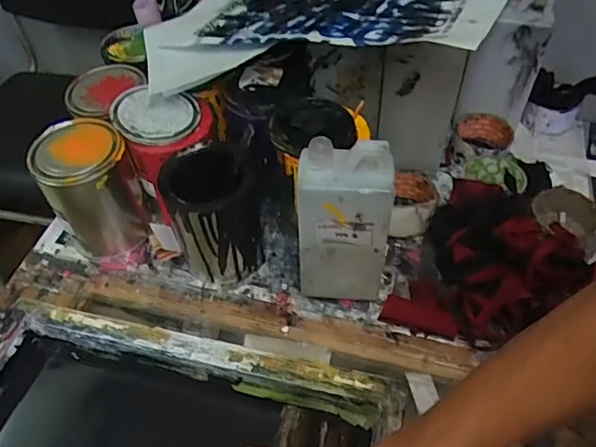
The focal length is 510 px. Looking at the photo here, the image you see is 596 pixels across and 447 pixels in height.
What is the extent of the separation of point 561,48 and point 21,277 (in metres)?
1.023

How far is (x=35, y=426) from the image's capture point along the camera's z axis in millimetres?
524

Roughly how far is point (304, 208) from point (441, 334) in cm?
22.5

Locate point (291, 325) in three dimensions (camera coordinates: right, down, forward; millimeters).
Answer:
(-8, 119, 603)

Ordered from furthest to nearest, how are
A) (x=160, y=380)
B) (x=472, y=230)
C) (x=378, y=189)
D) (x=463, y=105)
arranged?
(x=463, y=105), (x=472, y=230), (x=160, y=380), (x=378, y=189)

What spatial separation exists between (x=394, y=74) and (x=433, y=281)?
0.258 m

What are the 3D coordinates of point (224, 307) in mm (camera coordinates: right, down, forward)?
(-90, 101, 623)

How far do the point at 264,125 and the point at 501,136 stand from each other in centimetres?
38.3

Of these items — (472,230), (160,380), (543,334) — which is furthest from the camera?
(472,230)

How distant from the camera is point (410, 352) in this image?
57.6cm

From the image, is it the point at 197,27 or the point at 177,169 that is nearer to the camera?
the point at 177,169

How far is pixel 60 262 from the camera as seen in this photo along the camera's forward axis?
0.667 meters

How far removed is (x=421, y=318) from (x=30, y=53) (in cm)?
98.6

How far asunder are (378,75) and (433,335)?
0.316m

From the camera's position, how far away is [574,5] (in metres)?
0.920

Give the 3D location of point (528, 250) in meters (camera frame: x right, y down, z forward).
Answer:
(0.263, 0.030, 0.586)

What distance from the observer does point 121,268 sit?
0.661m

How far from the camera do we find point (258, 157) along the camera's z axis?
0.683 metres

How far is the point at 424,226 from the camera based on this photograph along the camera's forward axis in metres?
0.663

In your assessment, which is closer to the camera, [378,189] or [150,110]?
[378,189]

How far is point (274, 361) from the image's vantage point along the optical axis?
20.99 inches

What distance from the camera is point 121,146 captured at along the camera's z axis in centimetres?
60.0

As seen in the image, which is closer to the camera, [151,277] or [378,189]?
[378,189]
